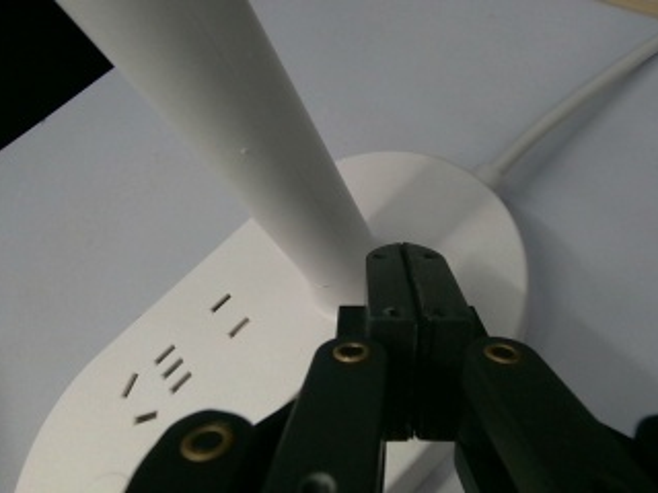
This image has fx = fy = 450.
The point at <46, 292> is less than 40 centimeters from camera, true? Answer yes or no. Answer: yes
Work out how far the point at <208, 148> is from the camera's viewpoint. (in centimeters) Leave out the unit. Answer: 7.9
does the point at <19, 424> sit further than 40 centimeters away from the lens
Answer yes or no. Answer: no
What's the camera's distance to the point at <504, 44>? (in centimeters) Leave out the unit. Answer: 20.8
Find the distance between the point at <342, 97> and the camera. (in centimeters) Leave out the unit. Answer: 23.0
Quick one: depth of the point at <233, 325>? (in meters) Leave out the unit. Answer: 0.145
